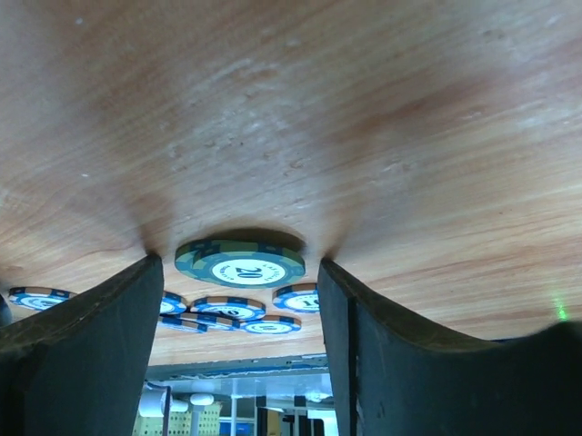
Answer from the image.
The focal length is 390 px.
What's farther from the viewpoint: the point at (x=543, y=297) or the point at (x=394, y=153)? Answer in a sentence. The point at (x=543, y=297) is the more distant one.
What's farther from the viewpoint: the point at (x=116, y=223) or the point at (x=225, y=145)? Answer in a sentence. The point at (x=116, y=223) is the more distant one.
What's farther from the viewpoint: the point at (x=501, y=93) or the point at (x=236, y=358)? Answer in a sentence. The point at (x=236, y=358) is the more distant one.
i need the depth for the point at (x=347, y=321)
Answer in a sentence. It's about 3.8 inches away.
